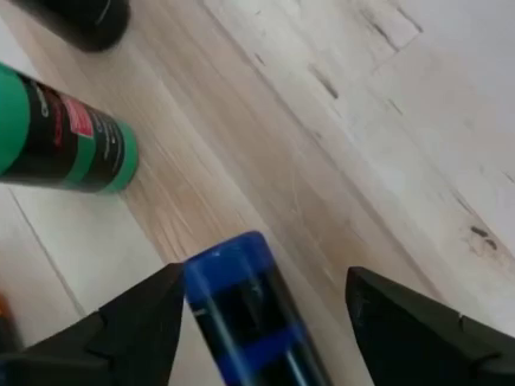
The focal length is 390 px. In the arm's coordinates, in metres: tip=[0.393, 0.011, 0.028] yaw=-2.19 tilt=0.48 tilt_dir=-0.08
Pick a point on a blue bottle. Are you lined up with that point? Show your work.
Blue bottle: at (249, 326)
Where the gripper would land: (279, 275)
Offset right in the picture ≈ -0.008 m
Offset up in the picture ≈ -0.016 m
Picture right, in the arm's axes = (cos(yaw), sin(yaw)) = (cos(-2.19), sin(-2.19)) = (-0.580, -0.814)
Picture up, in the arm's axes = (-sin(yaw), cos(yaw)) = (0.814, -0.580)
Move = offset right × picture right + offset up × picture up = -0.008 × (-0.580, -0.814) + (-0.016) × (0.814, -0.580) = (-0.008, 0.016) m
New position = tip + move = (0.393, 0.011) + (-0.008, 0.016) = (0.385, 0.027) m
Distance to move = √((-0.008)² + 0.016²) = 0.018 m
Lined up (within 0.02 m)? 0.018 < 0.02, so yes
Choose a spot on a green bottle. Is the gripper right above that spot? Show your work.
Green bottle: at (31, 114)
Where the gripper would land: (279, 275)
Offset right in the picture ≈ -0.061 m
Offset up in the picture ≈ 0.045 m
Picture right, in the arm's axes = (cos(yaw), sin(yaw)) = (cos(-2.19), sin(-2.19)) = (-0.580, -0.814)
Picture up, in the arm's axes = (-sin(yaw), cos(yaw)) = (0.814, -0.580)
Move = offset right × picture right + offset up × picture up = -0.061 × (-0.580, -0.814) + 0.045 × (0.814, -0.580) = (0.072, 0.024) m
New position = tip + move = (0.393, 0.011) + (0.072, 0.024) = (0.465, 0.035) m
Distance to move = √(0.072² + 0.024²) = 0.076 m
Lined up (within 0.02 m)? 0.076 ≥ 0.02, so no
